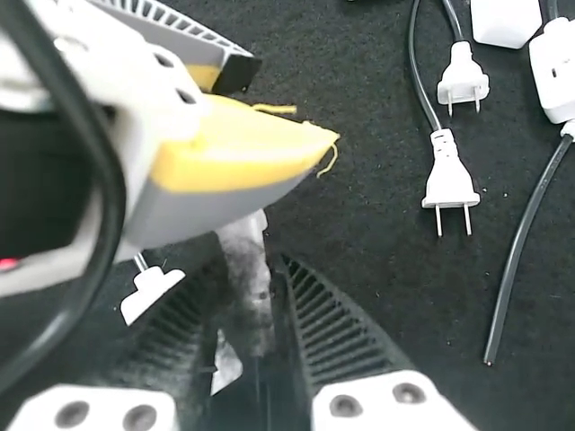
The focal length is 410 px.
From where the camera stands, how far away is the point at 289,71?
0.718 ft

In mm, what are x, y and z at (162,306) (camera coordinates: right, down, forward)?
(-30, 24, 102)

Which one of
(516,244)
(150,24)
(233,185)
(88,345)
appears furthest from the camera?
(516,244)

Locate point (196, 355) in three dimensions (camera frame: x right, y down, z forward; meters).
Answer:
(-0.019, 0.032, 0.090)

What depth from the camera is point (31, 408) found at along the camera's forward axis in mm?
70

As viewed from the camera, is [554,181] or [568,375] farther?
[554,181]

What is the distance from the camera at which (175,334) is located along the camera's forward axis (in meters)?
0.095

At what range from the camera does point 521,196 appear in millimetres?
204

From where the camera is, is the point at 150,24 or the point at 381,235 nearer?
the point at 150,24

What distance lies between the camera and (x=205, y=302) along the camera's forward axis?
0.352ft

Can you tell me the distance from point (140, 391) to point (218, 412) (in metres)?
0.099

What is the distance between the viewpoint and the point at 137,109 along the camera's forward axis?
6.8cm

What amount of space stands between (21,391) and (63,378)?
1.7 cm

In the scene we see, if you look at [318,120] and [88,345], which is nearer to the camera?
[88,345]

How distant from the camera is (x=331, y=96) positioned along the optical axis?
21.6cm

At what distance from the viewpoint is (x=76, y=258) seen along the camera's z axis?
0.252 ft

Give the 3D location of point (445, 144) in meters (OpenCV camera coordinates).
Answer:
(0.078, -0.032, 0.197)

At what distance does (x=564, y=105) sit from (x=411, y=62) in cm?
7.9

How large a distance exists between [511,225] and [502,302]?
40 mm

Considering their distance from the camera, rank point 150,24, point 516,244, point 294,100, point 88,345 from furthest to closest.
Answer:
point 294,100
point 516,244
point 88,345
point 150,24

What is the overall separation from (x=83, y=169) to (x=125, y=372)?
0.042 meters

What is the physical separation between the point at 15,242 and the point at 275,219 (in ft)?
0.428

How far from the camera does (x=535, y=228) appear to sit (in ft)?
0.653
